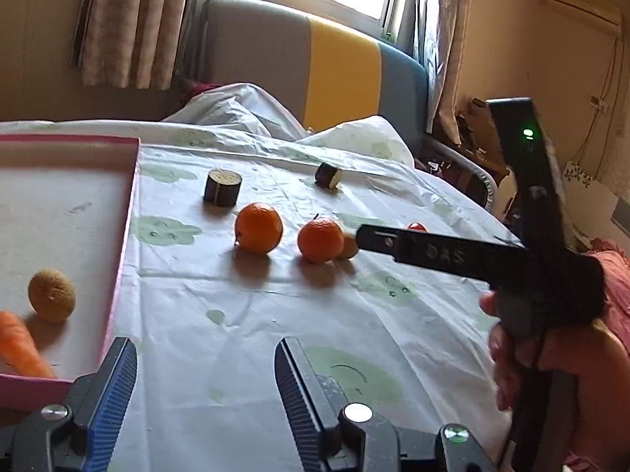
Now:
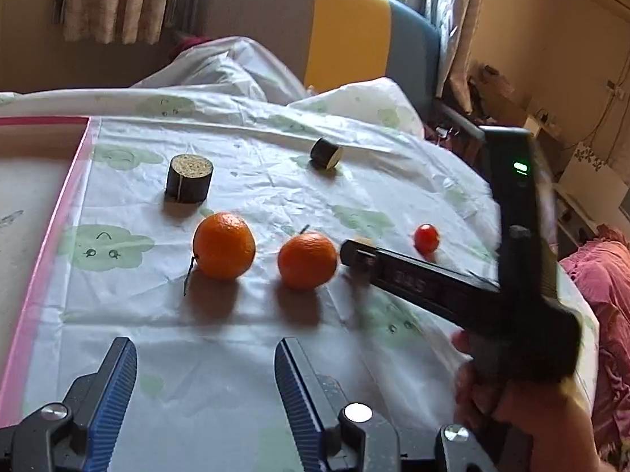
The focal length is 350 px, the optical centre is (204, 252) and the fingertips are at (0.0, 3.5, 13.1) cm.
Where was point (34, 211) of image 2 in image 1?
[101, 203]
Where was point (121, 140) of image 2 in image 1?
[160, 162]
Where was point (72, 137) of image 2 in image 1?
[123, 154]
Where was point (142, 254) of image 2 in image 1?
[194, 237]
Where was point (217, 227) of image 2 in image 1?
[254, 210]
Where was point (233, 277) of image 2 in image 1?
[265, 252]
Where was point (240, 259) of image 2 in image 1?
[273, 236]
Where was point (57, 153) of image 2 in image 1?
[110, 166]
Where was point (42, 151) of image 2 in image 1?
[96, 165]
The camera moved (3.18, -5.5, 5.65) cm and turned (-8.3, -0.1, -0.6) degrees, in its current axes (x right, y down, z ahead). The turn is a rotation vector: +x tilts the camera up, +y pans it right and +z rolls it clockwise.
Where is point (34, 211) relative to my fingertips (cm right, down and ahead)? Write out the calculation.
In image 1: (101, 203)
Lens distortion: too large to triangulate
Estimated depth ≈ 22.3 cm
Right of the camera ≈ -11.9 cm
Down from the camera ≈ -2.9 cm
From the fingertips = (right, down, depth) − fingertips = (-11.9, -2.9, 22.3) − (0.0, 3.5, 13.1) = (-11.9, -6.4, 9.2) cm
Is that point where the fingertips would close? no
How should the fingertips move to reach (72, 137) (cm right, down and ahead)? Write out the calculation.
In image 1: (123, 154)
Lens distortion: too large to triangulate
Estimated depth ≈ 28.3 cm
Right of the camera ≈ -11.8 cm
Down from the camera ≈ -10.2 cm
From the fingertips = (right, down, depth) − fingertips = (-11.8, -10.2, 28.3) − (0.0, 3.5, 13.1) = (-11.8, -13.7, 15.2) cm
Is that point where the fingertips would close? no
